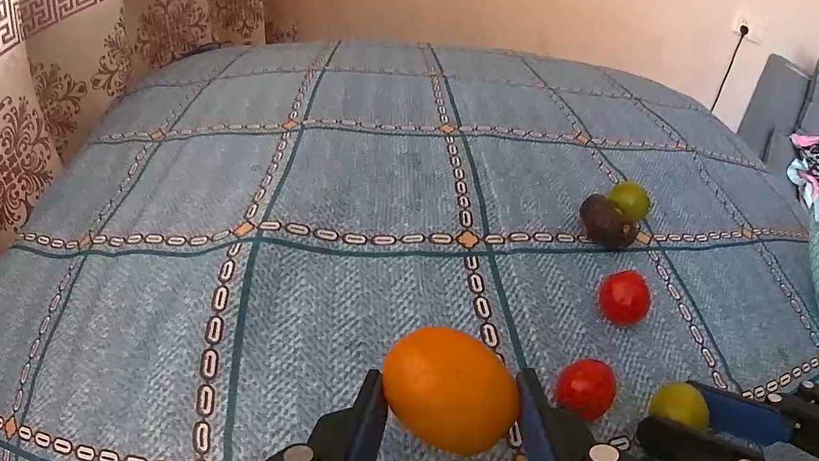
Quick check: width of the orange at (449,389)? 1.6 inches
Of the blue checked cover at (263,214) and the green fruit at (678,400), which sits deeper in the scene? the blue checked cover
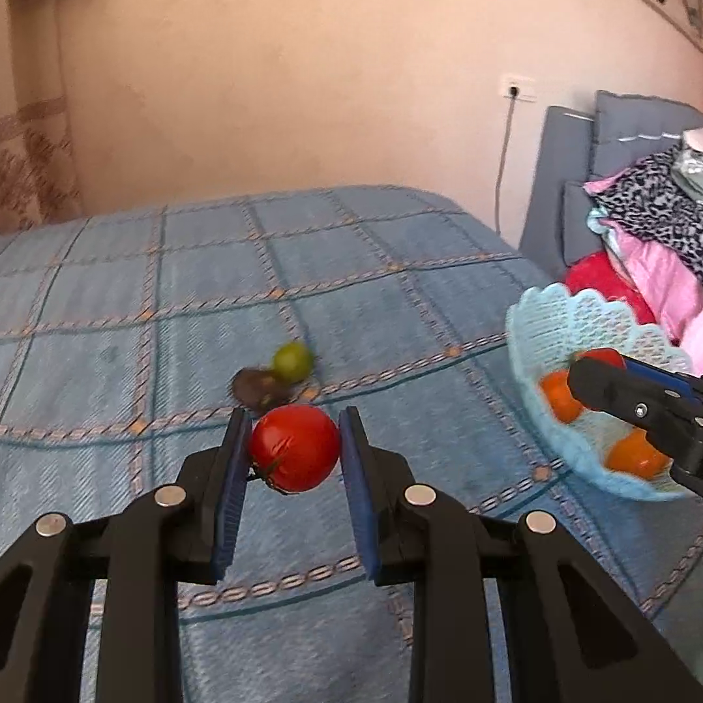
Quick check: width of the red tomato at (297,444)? 1.0 inches
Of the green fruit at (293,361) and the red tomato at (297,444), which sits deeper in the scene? the green fruit
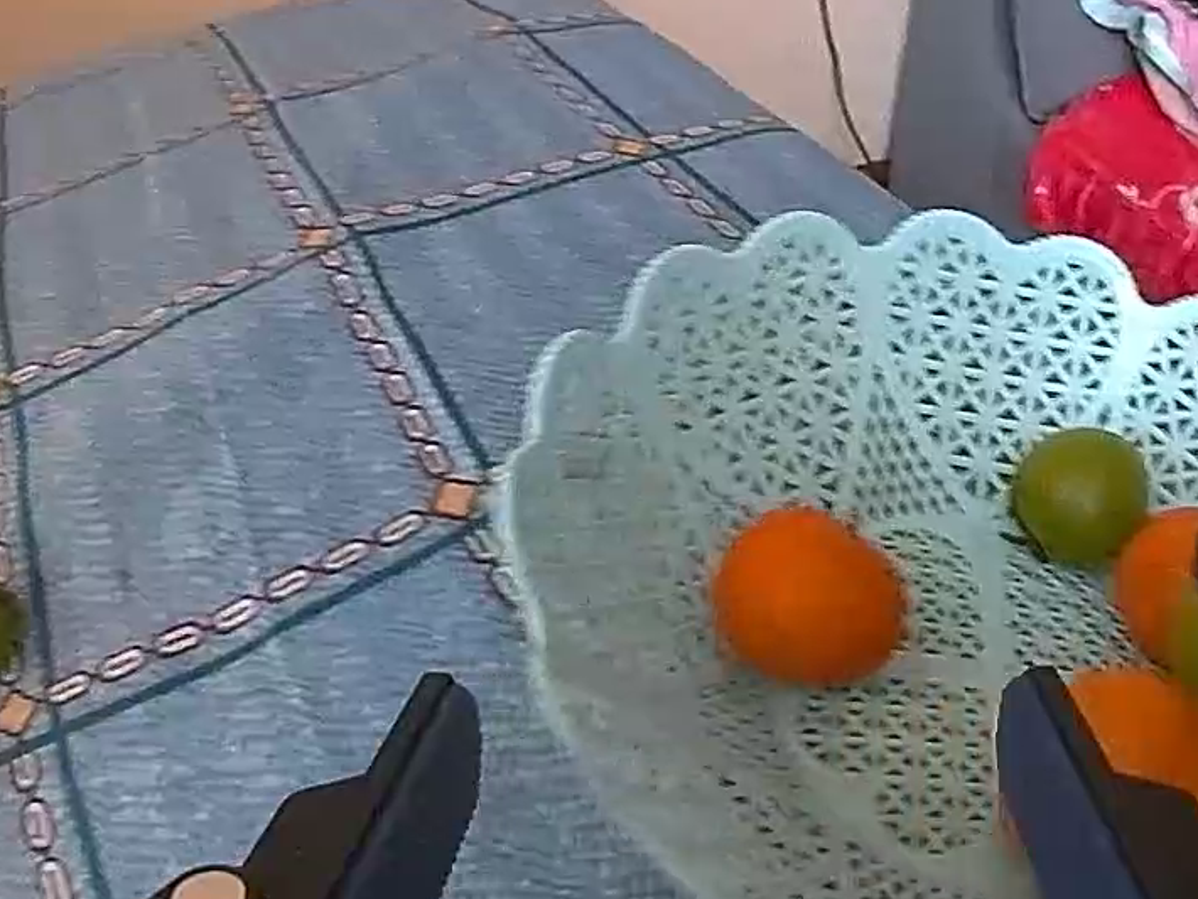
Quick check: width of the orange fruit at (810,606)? 1.5 inches
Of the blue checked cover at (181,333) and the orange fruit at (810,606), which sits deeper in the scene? the blue checked cover
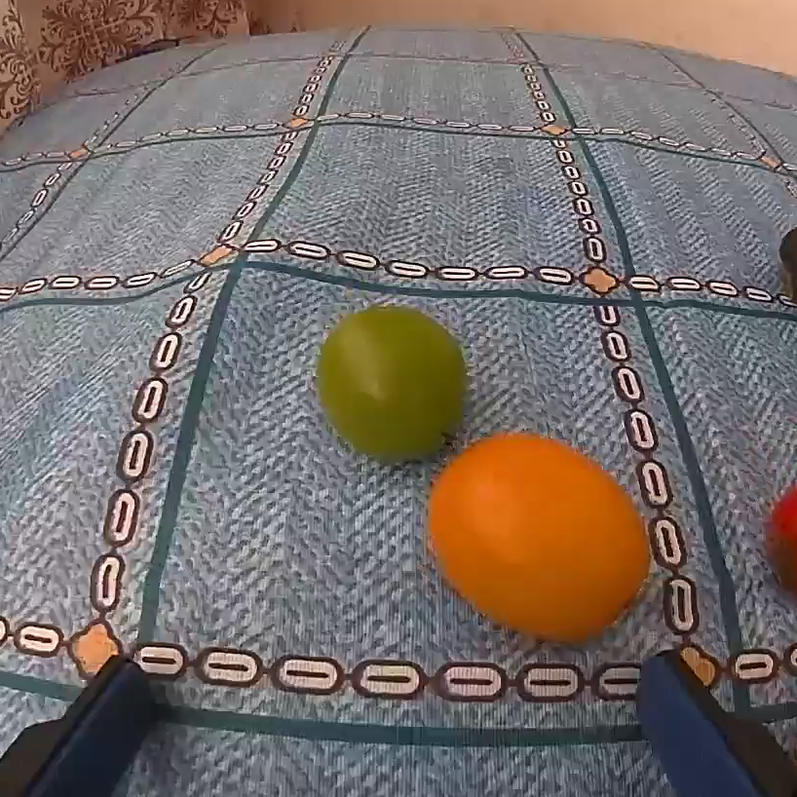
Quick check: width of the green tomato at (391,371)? 1.3 inches
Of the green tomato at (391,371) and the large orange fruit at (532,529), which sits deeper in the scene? the green tomato
